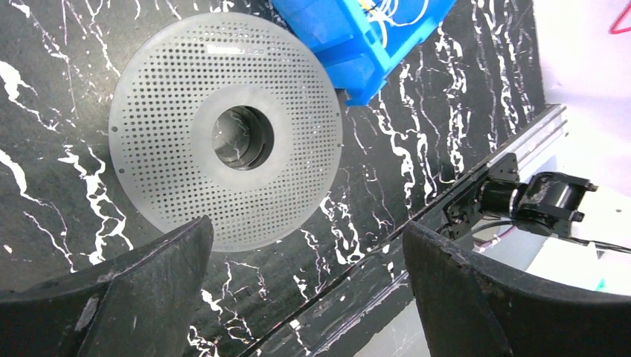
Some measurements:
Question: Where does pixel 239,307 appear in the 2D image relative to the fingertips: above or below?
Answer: below

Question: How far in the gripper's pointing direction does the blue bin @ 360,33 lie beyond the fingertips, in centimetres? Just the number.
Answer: 17.8

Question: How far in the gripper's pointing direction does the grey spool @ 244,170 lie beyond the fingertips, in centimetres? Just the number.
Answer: 10.3

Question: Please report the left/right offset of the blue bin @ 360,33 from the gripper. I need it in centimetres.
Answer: right by 4.4

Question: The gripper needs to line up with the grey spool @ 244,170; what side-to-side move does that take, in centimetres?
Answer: left by 5.4

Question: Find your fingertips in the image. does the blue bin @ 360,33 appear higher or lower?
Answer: higher

